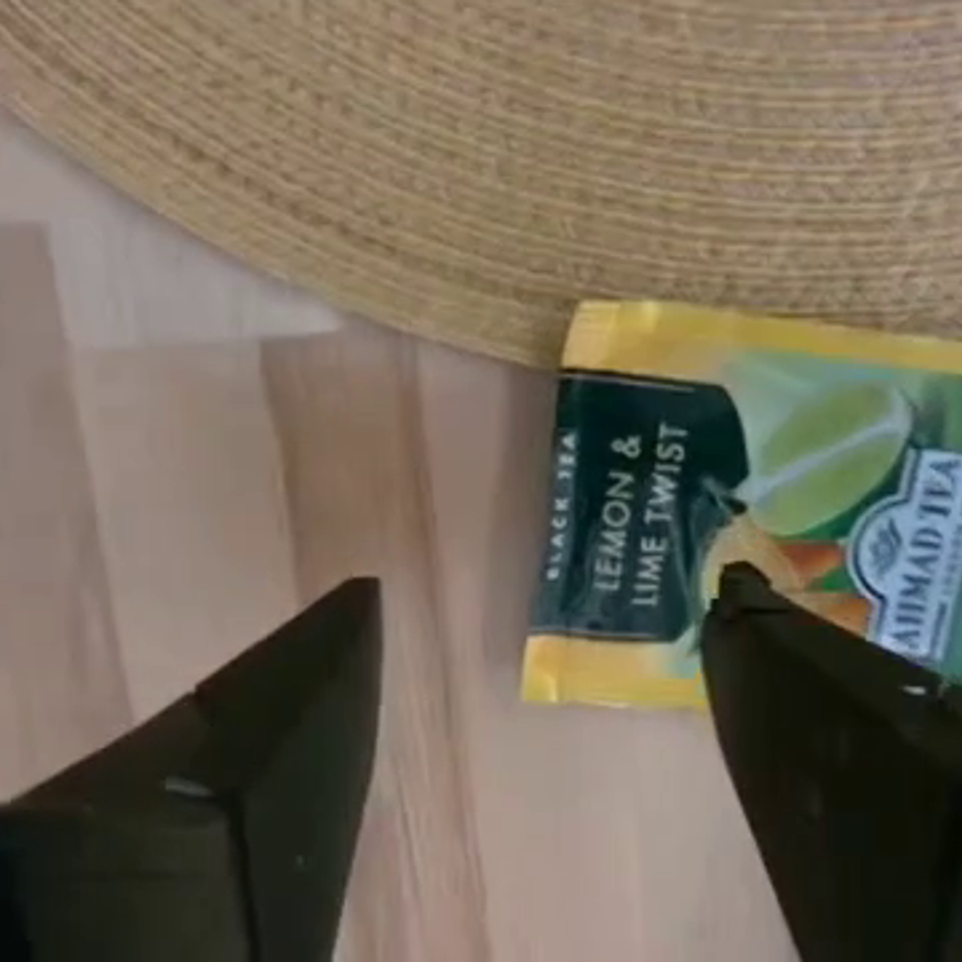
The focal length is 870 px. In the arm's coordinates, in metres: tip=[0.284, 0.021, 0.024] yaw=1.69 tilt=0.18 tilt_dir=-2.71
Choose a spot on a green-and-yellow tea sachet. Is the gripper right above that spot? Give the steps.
Green-and-yellow tea sachet: at (789, 509)
Where the gripper would land: (553, 566)
Offset right in the picture ~ 0.035 m
Offset up in the picture ~ 0.010 m
Picture right, in the arm's axes = (cos(yaw), sin(yaw)) = (cos(1.69), sin(1.69)) = (-0.119, 0.993)
Picture up, in the arm's axes = (-sin(yaw), cos(yaw)) = (-0.993, -0.119)
Move = offset right * picture right + offset up * picture up = 0.035 * (-0.119, 0.993) + 0.010 * (-0.993, -0.119) = (-0.014, 0.034) m
New position = tip + move = (0.284, 0.021) + (-0.014, 0.034) = (0.270, 0.055) m
Distance to move = sqrt((-0.014)**2 + 0.034**2) = 0.037 m
Lined up (within 0.02 m)? 0.037 >= 0.02, so no
